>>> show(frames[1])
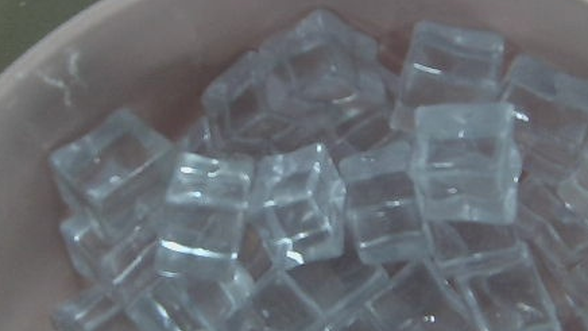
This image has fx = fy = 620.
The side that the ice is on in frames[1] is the right.
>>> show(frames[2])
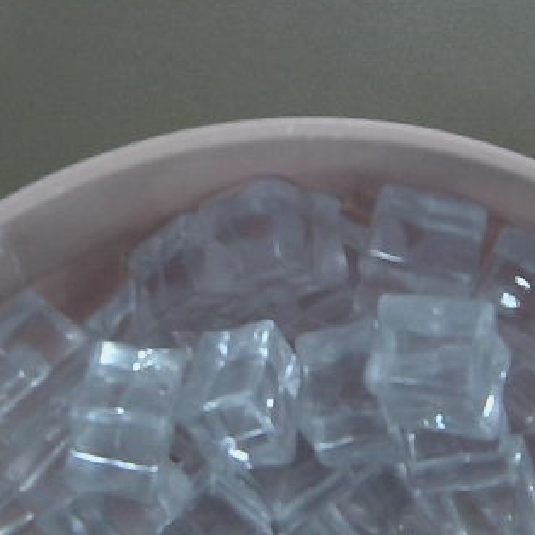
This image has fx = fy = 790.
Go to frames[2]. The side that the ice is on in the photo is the right.
